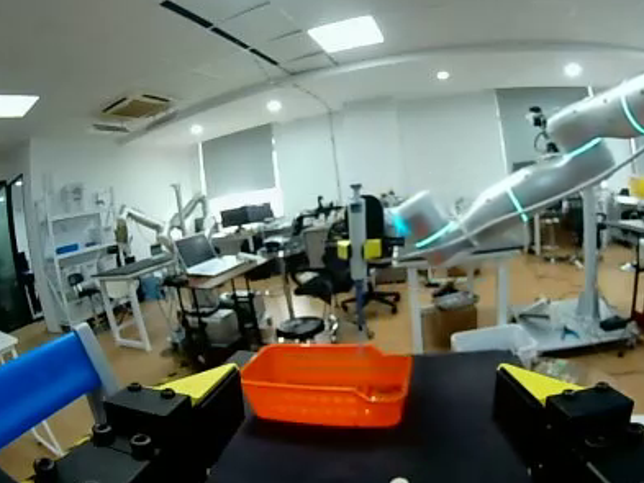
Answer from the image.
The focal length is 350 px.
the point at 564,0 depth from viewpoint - 1.83 m
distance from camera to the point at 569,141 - 0.53 m
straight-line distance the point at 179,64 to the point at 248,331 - 2.60 m
